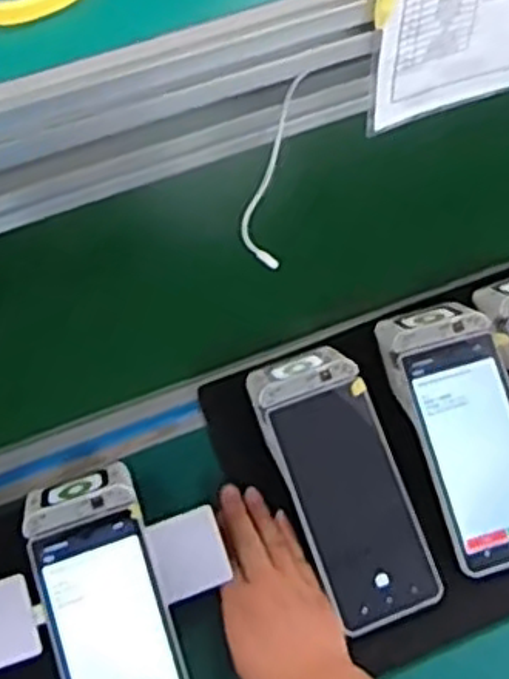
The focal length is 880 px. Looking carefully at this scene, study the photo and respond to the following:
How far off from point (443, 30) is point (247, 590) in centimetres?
41.2

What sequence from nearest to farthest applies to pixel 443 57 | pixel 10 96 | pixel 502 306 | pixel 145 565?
1. pixel 10 96
2. pixel 443 57
3. pixel 145 565
4. pixel 502 306

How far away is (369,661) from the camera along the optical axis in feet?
2.218

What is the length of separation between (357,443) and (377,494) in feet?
0.131

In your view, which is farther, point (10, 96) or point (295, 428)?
point (295, 428)

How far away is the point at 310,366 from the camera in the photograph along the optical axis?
2.294 ft

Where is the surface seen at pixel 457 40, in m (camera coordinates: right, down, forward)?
(0.108, -0.158, 0.451)

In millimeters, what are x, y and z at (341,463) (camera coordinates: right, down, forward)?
(66, 92, 684)

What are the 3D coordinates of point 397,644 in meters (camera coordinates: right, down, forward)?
(0.104, 0.221, 0.679)

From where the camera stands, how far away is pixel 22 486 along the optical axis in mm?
734

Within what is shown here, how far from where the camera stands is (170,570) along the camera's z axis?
66.2cm

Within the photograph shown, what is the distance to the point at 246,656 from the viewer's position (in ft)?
2.115

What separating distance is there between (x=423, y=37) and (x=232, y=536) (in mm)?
400

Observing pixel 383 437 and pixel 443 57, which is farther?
pixel 383 437

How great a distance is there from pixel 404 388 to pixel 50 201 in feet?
1.005

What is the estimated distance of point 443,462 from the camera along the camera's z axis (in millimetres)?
694

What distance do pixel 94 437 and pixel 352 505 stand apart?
227 mm

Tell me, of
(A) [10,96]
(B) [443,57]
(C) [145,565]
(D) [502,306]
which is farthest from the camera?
(D) [502,306]

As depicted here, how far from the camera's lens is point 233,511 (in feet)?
2.285

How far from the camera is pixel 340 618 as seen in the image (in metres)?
0.665

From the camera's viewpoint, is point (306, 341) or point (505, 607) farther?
point (306, 341)

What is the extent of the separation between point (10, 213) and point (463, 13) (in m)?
0.343

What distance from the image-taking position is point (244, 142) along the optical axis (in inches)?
24.75
